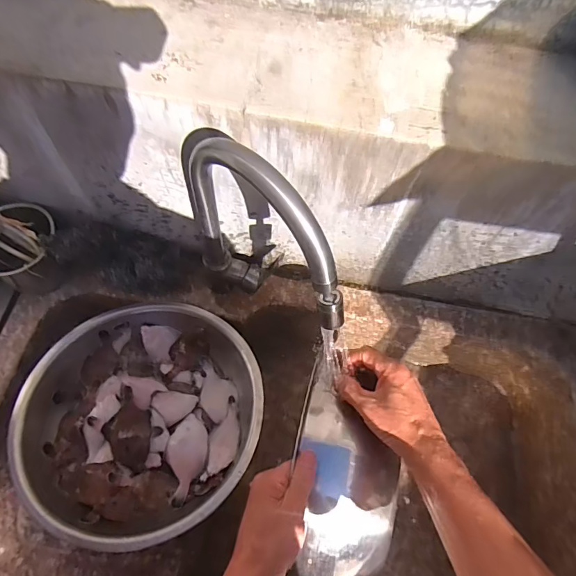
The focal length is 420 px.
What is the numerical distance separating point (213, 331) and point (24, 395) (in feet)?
0.85

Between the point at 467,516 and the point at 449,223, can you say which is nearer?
the point at 467,516

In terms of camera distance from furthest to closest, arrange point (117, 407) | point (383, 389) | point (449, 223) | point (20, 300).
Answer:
point (20, 300) → point (117, 407) → point (449, 223) → point (383, 389)

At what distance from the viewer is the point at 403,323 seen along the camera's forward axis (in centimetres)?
64.8

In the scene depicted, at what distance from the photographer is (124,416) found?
1.881ft

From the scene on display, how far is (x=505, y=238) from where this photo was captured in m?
0.49

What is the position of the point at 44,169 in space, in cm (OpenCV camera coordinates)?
(-31.1, -15.1, 53.8)

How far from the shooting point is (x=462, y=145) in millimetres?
377

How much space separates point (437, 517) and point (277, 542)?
14.2cm

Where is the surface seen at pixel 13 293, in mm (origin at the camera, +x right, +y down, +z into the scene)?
(-425, 9, 654)

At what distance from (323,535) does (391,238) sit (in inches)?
13.43

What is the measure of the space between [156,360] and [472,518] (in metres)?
0.48

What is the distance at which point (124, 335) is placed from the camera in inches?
25.41

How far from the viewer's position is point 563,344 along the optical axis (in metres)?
0.63

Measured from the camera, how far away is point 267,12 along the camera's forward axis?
0.42 meters

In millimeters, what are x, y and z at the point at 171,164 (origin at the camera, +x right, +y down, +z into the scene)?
(-132, -140, 478)

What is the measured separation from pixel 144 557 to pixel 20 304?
406 millimetres

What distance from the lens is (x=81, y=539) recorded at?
18.04 inches

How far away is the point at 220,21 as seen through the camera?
0.41m

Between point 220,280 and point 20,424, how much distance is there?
12.63 inches

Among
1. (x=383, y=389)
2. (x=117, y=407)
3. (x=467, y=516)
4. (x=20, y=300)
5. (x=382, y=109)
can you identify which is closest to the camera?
(x=467, y=516)

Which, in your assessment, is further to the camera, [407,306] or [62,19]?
[407,306]

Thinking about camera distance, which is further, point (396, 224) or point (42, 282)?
point (42, 282)
